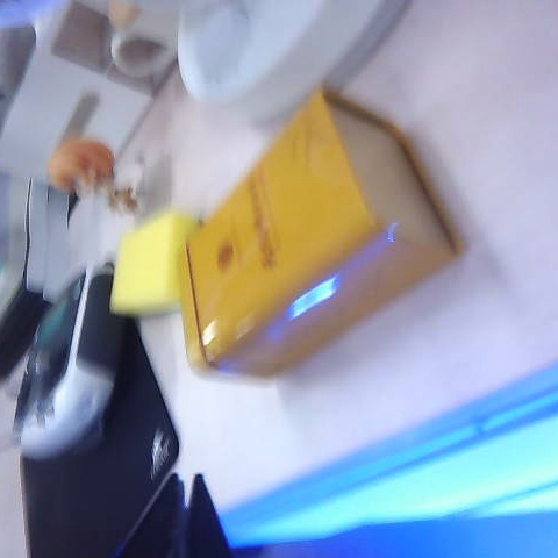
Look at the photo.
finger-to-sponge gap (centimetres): 32.2
